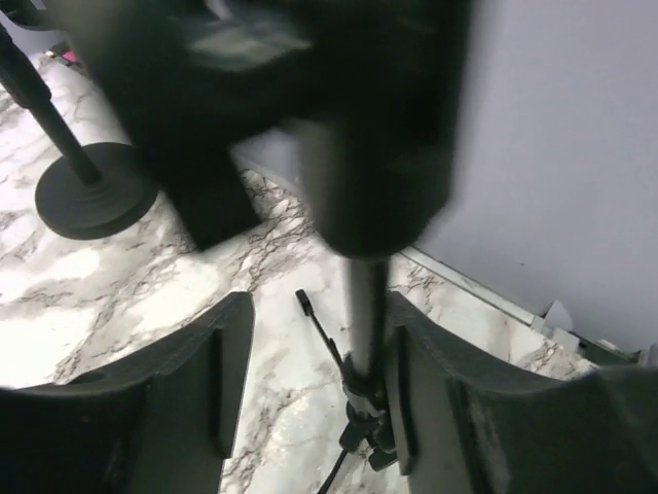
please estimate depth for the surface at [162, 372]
0.077 meters
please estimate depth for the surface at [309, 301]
0.334 meters
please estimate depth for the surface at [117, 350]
0.310 meters
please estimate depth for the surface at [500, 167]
0.295 meters
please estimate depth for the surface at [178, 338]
0.098 meters
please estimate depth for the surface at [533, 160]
0.276 meters
